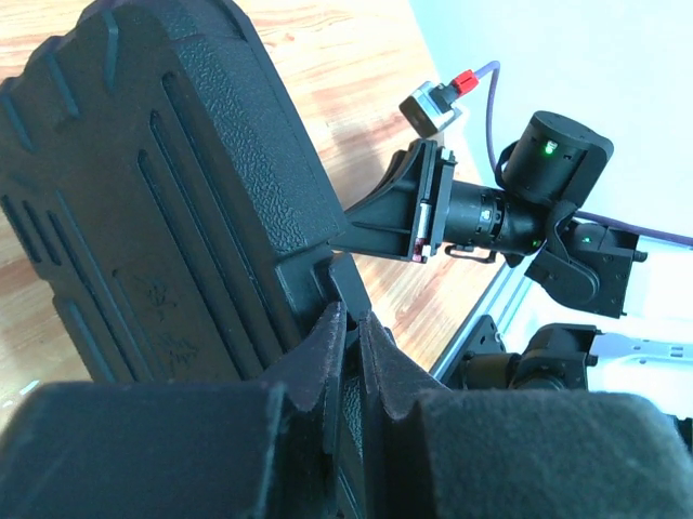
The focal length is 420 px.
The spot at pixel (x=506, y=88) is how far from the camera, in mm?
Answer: 604 mm.
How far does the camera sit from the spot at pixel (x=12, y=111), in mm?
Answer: 163 mm.
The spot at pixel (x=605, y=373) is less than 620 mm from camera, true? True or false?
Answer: True.
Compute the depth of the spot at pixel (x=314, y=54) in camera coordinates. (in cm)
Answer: 42.2 cm.
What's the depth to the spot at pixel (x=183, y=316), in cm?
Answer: 15.8 cm.
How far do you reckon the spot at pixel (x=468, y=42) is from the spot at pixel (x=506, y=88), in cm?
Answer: 8.5 cm.
